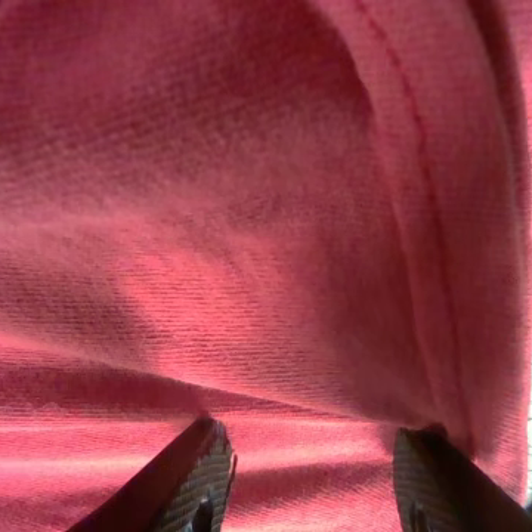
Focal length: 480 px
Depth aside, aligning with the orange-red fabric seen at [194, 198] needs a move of 0.015 m left and 0.052 m up.
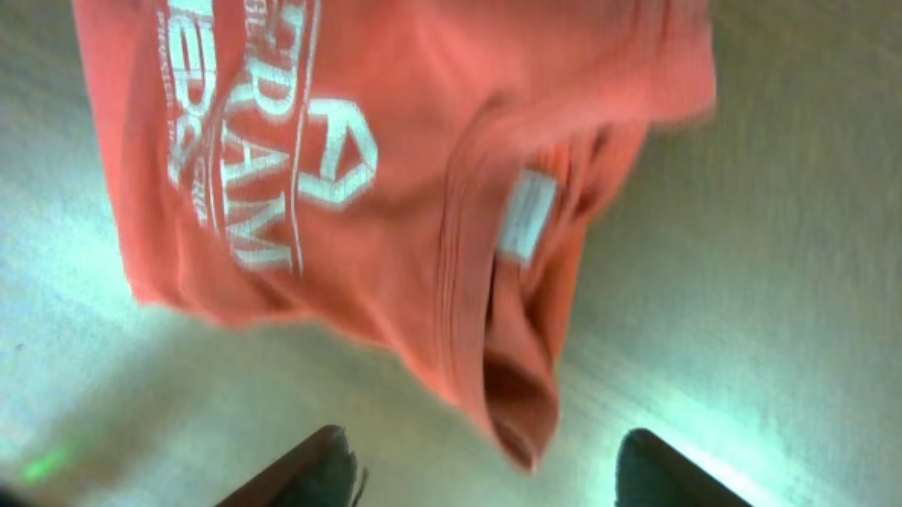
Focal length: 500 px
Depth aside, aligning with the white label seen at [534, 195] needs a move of 0.018 m right and 0.021 m up.
